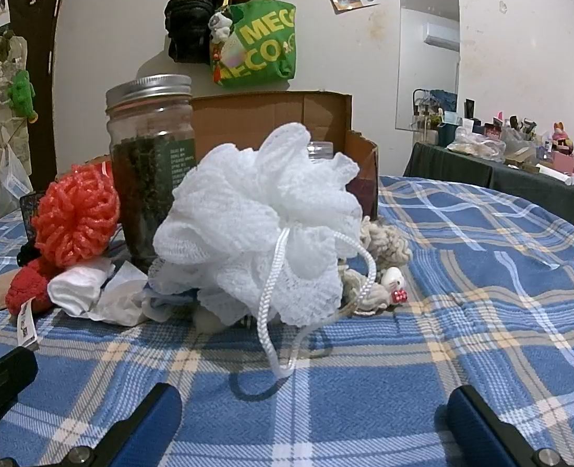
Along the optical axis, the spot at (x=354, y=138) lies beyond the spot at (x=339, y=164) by twenty-seven centimetres.
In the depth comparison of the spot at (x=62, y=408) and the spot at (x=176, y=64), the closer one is the spot at (x=62, y=408).
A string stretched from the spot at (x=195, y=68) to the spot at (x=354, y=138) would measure one hundred nineteen centimetres.
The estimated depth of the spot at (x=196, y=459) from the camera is eight centimetres.
